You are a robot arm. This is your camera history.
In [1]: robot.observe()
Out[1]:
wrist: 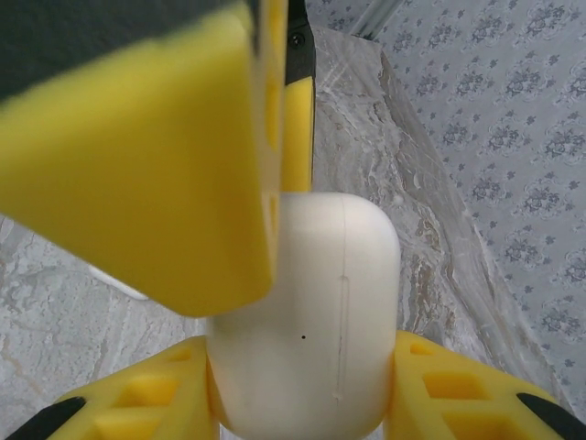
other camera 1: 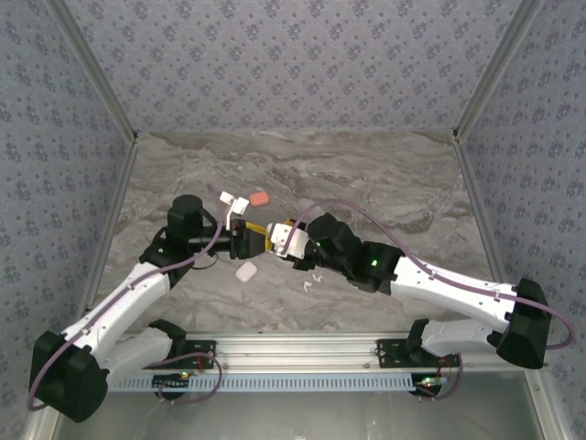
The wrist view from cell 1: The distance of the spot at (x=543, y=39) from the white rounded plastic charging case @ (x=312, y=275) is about 64.8 cm.
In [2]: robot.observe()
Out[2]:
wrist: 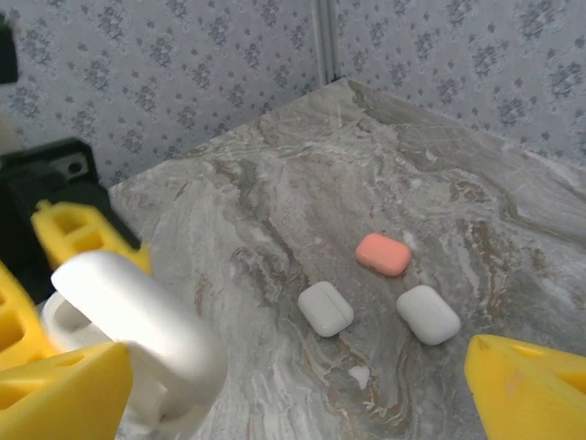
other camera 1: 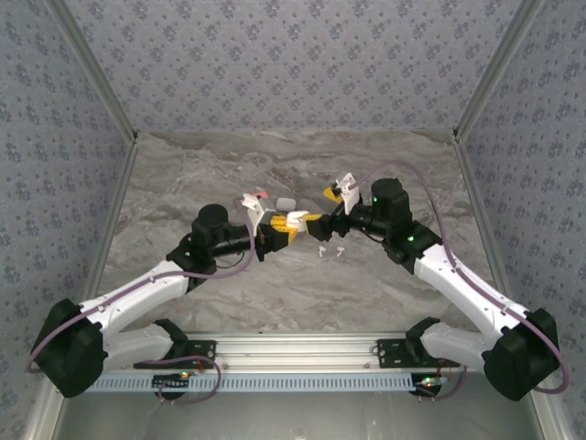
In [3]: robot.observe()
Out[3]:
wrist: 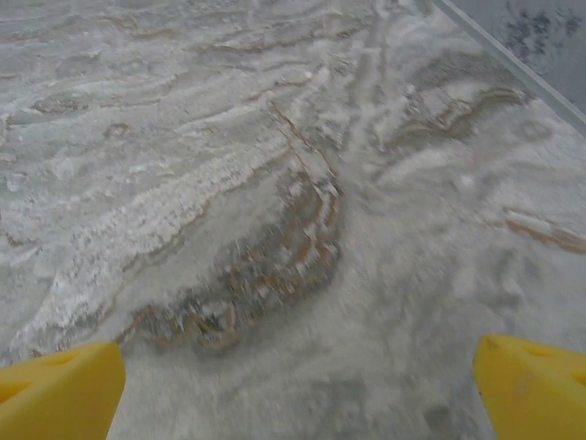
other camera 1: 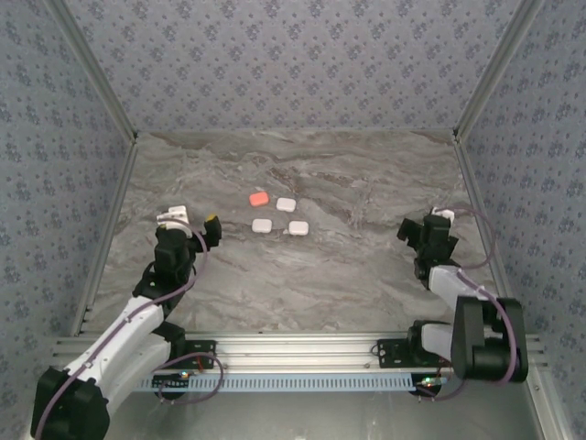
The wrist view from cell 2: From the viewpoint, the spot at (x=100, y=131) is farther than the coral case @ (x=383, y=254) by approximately 23.7 cm.
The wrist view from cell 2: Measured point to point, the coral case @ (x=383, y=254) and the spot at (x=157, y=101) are 52.2 cm apart.
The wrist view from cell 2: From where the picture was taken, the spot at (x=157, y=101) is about 67.7 cm away.
